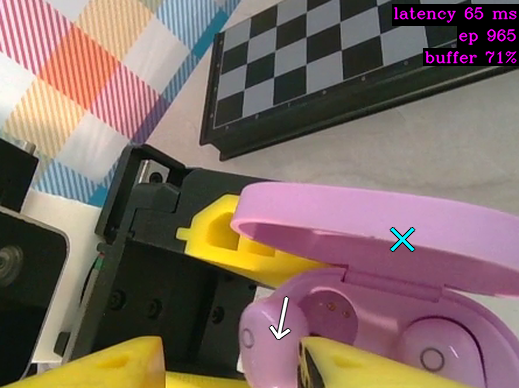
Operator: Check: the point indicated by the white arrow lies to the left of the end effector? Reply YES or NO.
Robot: NO
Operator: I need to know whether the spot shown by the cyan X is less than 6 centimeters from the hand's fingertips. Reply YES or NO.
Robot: YES
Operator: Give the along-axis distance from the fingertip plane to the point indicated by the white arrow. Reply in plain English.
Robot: The point indicated by the white arrow lies ahead of the gripper tips, along the gripper axis, by 0.8 centimeters.
